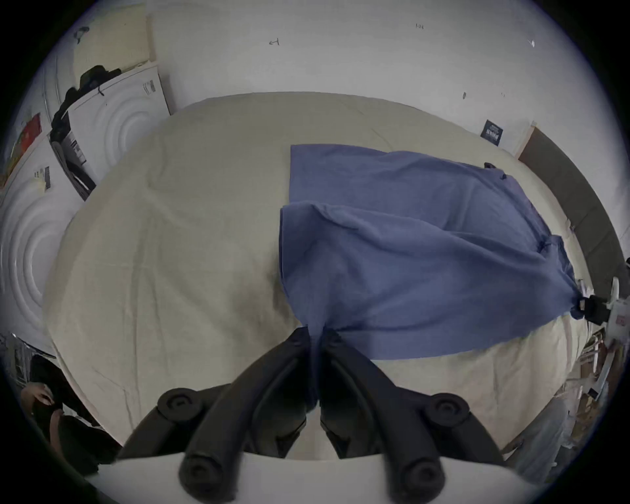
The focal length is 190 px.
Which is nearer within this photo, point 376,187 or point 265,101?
point 376,187

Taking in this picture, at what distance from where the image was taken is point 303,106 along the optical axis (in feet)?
1.441

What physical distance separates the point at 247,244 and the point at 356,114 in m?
0.485

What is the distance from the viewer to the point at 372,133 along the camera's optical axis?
13.36 inches

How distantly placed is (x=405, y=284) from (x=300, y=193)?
15.6 cm

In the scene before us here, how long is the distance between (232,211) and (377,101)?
0.823 metres

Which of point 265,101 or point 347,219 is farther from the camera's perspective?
point 265,101

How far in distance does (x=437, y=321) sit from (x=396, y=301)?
0.050m

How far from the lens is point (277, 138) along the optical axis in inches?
11.81

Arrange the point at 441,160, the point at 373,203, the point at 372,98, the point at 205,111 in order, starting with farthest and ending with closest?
1. the point at 372,98
2. the point at 205,111
3. the point at 441,160
4. the point at 373,203

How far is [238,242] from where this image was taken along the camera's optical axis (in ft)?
0.592

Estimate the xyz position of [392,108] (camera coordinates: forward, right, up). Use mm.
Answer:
(544, 302, 566)

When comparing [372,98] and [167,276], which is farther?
[372,98]

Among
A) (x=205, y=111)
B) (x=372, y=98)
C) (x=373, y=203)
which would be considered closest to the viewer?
(x=373, y=203)

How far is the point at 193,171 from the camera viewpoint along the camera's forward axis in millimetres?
249

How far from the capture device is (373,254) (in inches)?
6.84

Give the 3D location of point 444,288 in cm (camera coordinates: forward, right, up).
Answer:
(16.1, 13.4, -3.8)

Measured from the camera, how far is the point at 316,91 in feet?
2.199

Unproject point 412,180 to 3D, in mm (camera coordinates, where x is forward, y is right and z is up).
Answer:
(241, 146, 108)

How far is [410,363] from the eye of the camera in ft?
0.452

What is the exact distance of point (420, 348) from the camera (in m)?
0.137

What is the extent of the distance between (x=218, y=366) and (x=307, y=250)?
0.425ft

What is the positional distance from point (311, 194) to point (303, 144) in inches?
5.52
